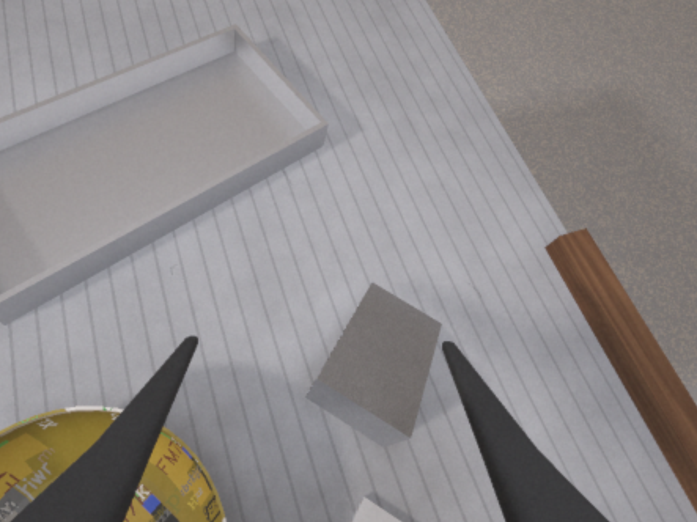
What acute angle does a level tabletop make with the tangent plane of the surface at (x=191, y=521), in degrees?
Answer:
42 degrees
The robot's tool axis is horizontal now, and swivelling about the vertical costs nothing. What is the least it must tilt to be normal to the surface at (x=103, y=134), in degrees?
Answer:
90 degrees
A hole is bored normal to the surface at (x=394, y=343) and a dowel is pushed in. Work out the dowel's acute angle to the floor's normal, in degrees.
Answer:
31 degrees
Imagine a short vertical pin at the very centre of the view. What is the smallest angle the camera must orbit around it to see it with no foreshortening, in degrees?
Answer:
63 degrees
